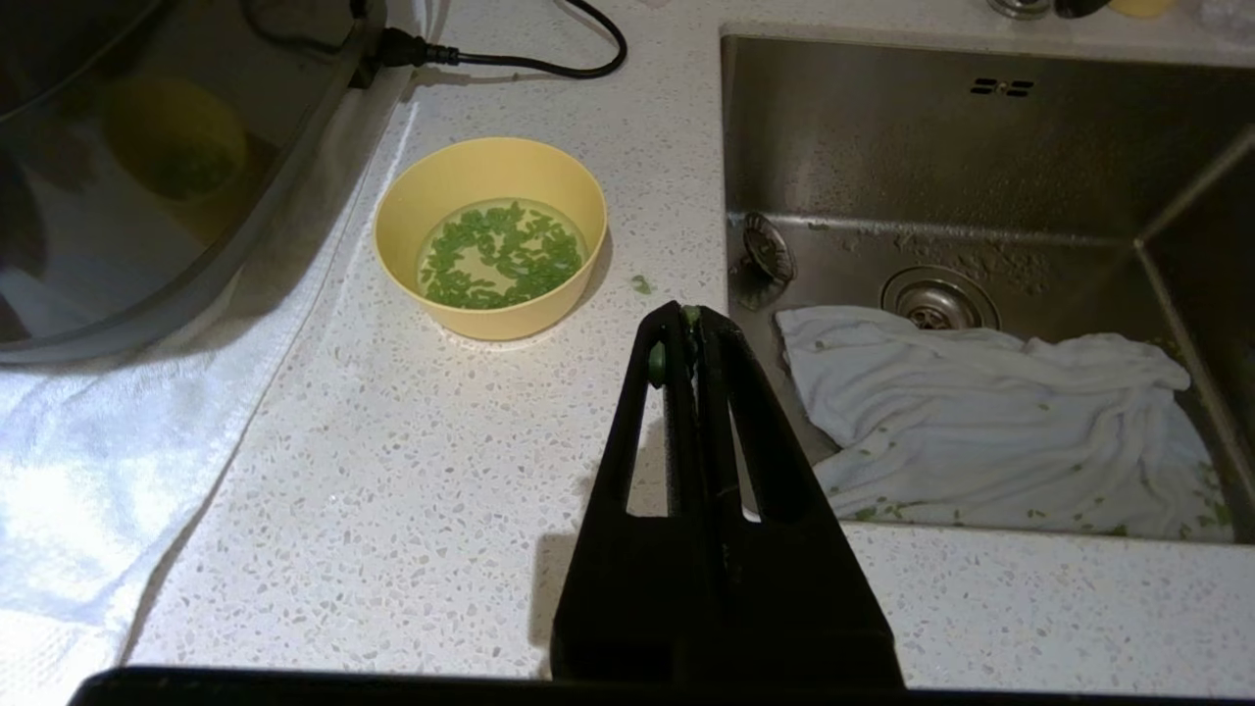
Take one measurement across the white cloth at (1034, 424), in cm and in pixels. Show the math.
Physical span ≈ 30.1 cm
Edges: (804, 410), (1198, 434)
Apparent span = sqrt((1198 - 804)^2 + (434 - 410)^2) = 395 px
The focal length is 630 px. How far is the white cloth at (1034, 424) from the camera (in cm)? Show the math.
Distance = focal length * physical span / apparent span = 630 * 30.1 / 395 = 48.0 cm
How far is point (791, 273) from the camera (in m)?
0.562
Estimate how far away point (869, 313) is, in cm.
52.9
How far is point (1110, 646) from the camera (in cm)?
26.9
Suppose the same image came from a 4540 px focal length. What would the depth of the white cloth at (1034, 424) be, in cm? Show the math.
Distance = focal length * physical span / apparent span = 4540 * 30.1 / 395 = 346.0 cm
